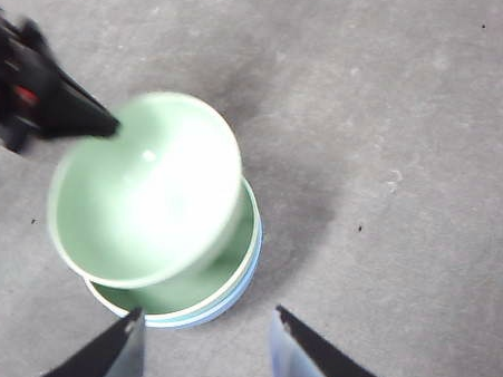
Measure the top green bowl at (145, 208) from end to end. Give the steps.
Physical span: about 13.0 cm
Endpoints: (68, 262), (231, 131)
Span in the image = sqrt((231 - 68)^2 + (262 - 131)^2) = 209 px
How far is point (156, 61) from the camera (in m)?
0.546
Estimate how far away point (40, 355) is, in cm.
41.3
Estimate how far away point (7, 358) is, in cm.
41.9
